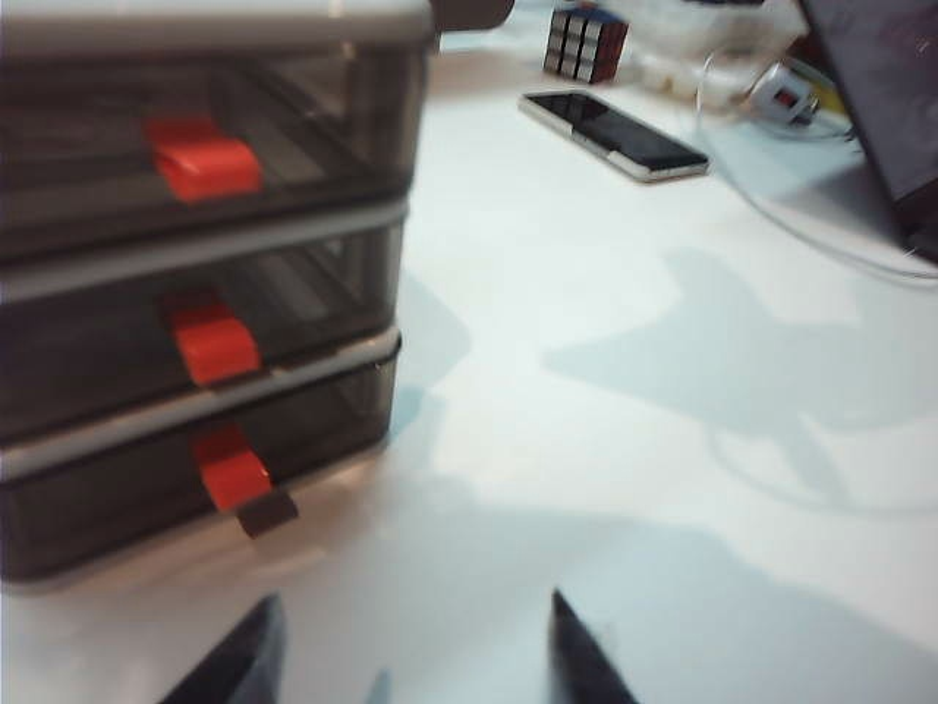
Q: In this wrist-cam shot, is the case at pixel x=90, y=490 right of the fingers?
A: nope
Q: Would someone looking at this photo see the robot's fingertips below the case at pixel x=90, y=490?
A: yep
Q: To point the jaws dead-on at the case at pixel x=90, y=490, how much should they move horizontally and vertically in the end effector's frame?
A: 9.7 cm left and 4.0 cm down
